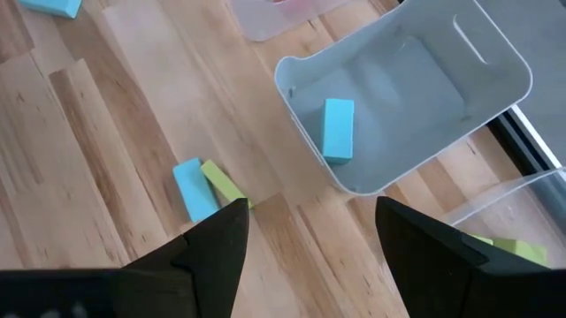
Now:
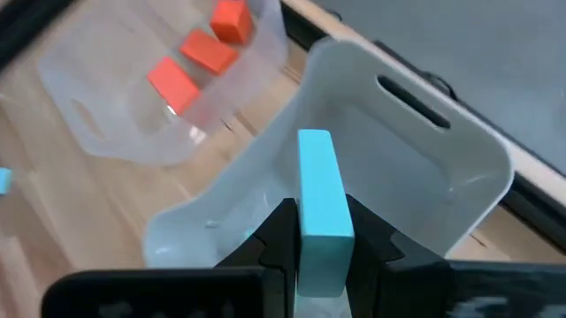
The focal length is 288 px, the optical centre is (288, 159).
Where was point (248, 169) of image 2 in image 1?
[338, 55]
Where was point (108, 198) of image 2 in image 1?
[189, 50]
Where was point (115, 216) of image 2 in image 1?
[194, 67]
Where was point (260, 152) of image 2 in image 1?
[352, 45]
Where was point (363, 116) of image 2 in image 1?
[420, 48]
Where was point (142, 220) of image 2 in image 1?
[222, 77]
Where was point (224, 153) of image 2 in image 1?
[304, 43]
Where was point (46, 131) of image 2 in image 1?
out of view
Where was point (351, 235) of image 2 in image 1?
on the gripper
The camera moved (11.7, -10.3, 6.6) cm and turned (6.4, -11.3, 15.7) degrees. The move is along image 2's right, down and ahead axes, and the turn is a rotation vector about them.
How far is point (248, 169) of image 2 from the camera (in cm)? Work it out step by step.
Same point in image 1: (338, 55)
Lens distortion: small
Corrected for the turn = (338, 55) rotated by (-6.4, 11.3, -15.7) degrees = (369, 69)
Shift in x = 369 - 248 = 121 px
Pixels from centre = 369 - 288 = 81 px
Depth = (focal length * move right - pixels from centre * move ahead) / shift = (288 * 11.7 - 81 * 6.6) / 121 = (3369.6 - 534.6) / 121 = 2835 / 121 = 23.4 cm
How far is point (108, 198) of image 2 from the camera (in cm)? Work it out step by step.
Same point in image 1: (189, 50)
Lens distortion: small
Corrected for the turn = (189, 50) rotated by (-6.4, 11.3, -15.7) degrees = (231, 110)
Shift in x = 231 - 108 = 123 px
Pixels from centre = 231 - 288 = -57 px
Depth = (focal length * move right - pixels from centre * move ahead) / shift = (288 * 11.7 - (-57) * 6.6) / 123 = (3369.6 - (-376.2)) / 123 = 3745.8 / 123 = 30.5 cm
